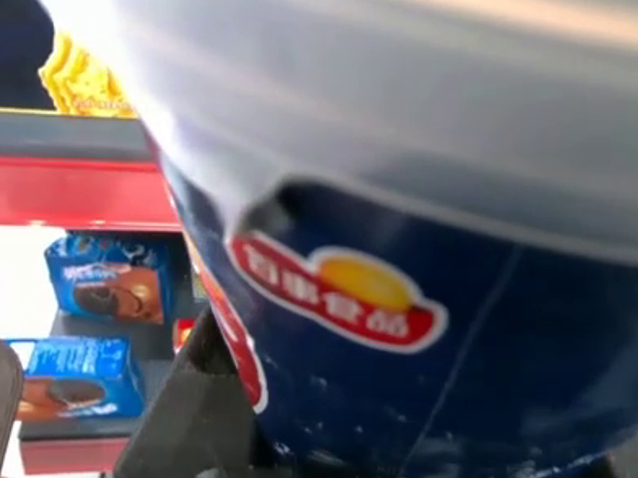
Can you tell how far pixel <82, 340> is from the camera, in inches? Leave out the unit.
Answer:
22.7
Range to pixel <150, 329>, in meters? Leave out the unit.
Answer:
0.674
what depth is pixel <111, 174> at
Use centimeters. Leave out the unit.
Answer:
31.2
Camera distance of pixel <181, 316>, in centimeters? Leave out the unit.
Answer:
67.9
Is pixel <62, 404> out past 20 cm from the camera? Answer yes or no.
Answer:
Yes.
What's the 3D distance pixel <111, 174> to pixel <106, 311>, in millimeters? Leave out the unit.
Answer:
404
